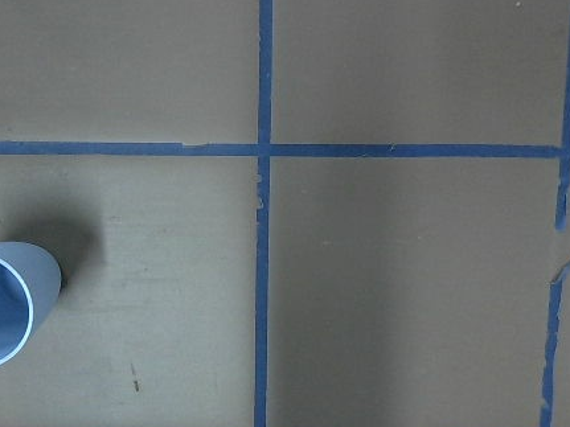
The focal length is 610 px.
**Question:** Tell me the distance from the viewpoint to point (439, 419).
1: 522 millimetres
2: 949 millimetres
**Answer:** 1

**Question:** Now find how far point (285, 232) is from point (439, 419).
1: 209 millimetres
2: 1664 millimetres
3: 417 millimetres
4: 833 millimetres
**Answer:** 1

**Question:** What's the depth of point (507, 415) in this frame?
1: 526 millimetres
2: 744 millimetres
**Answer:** 1

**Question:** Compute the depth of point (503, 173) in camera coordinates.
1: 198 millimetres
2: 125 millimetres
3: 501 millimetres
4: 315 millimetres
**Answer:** 3

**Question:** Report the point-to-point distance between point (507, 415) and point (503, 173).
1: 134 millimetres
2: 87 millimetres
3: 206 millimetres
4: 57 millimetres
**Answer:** 3

